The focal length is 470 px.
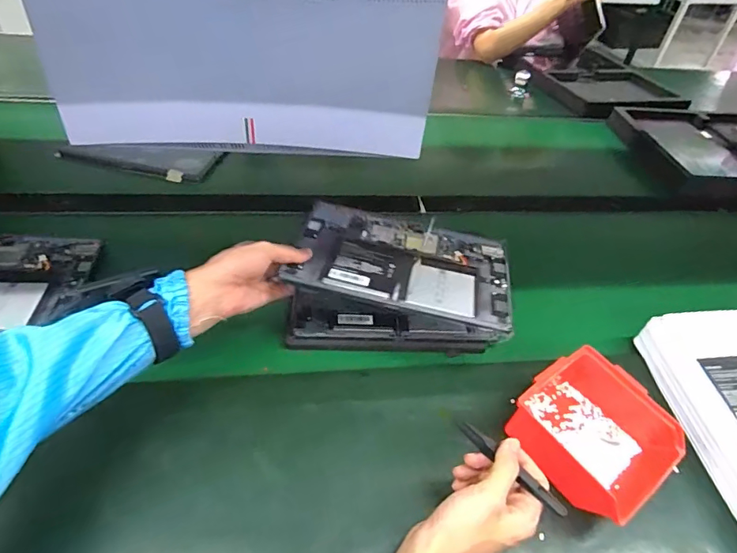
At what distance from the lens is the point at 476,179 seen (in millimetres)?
906

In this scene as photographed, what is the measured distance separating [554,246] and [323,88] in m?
0.464

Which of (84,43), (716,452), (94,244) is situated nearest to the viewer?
(716,452)

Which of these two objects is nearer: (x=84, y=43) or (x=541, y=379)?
(x=541, y=379)

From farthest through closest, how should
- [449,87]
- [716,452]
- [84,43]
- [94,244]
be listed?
1. [449,87]
2. [94,244]
3. [84,43]
4. [716,452]

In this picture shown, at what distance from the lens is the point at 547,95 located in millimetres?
1161

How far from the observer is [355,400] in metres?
0.504

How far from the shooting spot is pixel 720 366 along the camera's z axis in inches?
21.04

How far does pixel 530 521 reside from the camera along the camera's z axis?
14.65 inches

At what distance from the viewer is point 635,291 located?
0.683 metres

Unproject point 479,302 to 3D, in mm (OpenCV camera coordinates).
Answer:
(123, 28, 522)

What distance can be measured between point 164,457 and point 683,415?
560mm

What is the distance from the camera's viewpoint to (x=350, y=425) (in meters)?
0.483

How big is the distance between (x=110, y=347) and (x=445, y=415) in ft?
1.081

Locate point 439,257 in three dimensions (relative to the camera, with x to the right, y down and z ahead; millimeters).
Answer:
(87, -24, 577)

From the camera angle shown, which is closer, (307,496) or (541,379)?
(307,496)

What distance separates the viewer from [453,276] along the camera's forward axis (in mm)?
551

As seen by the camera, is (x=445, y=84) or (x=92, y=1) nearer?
(x=92, y=1)

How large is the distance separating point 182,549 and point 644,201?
0.885 m

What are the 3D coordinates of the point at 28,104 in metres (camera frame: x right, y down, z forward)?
(-0.678, -0.343, 0.945)

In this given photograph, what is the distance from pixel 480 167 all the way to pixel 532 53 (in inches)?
28.75

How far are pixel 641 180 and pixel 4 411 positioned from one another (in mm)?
1015

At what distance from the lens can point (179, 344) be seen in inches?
17.20
